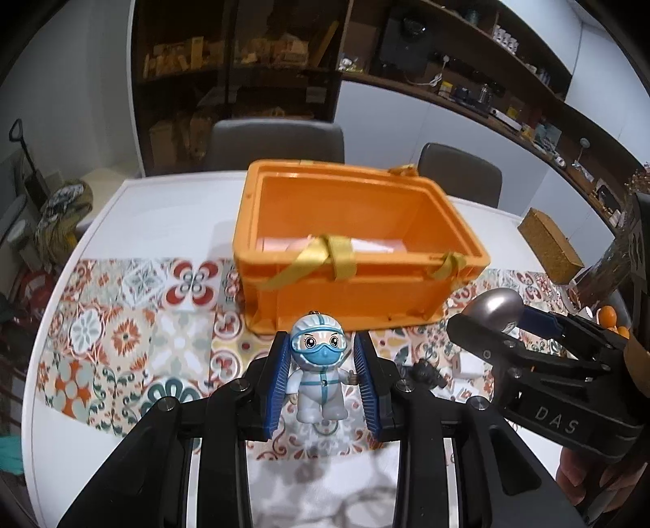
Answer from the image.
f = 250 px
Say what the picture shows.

A gripper's jaws are positioned around a small masked figurine on a table, in front of an orange plastic bin tied with gold ribbon.

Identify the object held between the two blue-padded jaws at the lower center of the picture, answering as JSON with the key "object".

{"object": "small astronaut-like figurine wearing a face mask"}

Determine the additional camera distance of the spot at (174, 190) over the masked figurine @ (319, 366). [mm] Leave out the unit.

385

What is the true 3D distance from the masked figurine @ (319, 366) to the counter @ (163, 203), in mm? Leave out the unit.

534

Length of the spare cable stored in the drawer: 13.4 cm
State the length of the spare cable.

13.4 cm

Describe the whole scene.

A gripper with blue-padded jaws reaches over a white table covered in part by a patterned tile-style runner, with a small figurine between the jaws and an orange bin with gold ribbon behind it. Another black gripper arm comes in from the right, holding a shiny metal utensil. Dark chairs, a curved counter with shelves and a glass-fronted cabinet fill the background.

